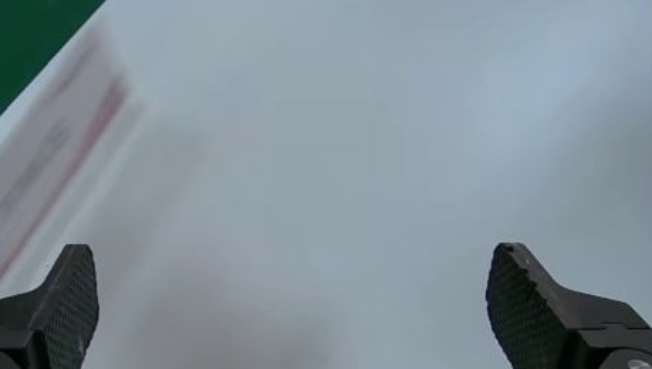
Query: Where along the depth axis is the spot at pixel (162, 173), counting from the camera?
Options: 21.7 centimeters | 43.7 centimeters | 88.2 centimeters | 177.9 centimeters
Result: 43.7 centimeters
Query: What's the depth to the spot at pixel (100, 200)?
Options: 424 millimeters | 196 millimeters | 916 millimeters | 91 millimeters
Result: 424 millimeters
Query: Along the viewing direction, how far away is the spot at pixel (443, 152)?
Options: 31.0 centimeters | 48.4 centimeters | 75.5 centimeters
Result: 48.4 centimeters
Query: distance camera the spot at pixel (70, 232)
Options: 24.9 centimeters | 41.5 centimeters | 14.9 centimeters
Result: 41.5 centimeters
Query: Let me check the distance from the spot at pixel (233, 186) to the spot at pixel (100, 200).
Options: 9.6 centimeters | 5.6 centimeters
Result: 9.6 centimeters
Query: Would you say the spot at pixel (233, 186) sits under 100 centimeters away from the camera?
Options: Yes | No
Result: Yes
